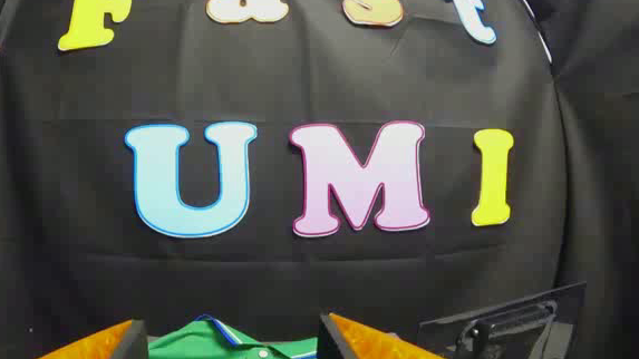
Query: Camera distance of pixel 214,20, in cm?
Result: 88.2 centimetres
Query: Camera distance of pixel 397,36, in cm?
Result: 100.1 centimetres
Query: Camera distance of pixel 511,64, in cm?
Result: 109.6 centimetres
